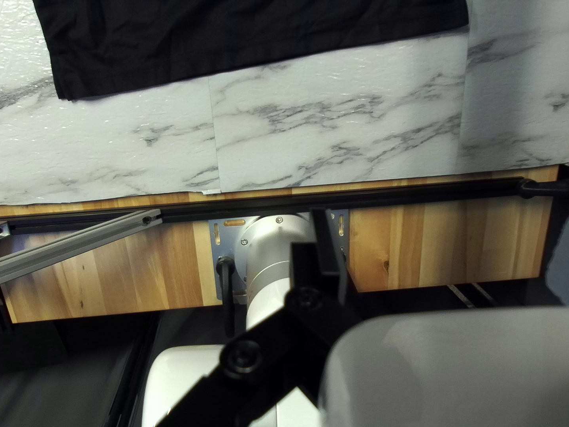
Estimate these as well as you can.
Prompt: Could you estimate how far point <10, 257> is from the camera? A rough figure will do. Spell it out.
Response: sixteen inches

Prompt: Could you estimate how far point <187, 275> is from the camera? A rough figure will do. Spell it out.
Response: twenty-three inches

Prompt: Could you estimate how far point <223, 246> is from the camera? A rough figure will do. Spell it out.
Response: twenty-two inches

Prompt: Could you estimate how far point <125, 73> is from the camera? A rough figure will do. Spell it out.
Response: eighteen inches

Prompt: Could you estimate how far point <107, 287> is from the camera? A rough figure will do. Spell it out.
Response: twenty-two inches

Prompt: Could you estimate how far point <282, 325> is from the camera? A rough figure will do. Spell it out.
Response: four inches

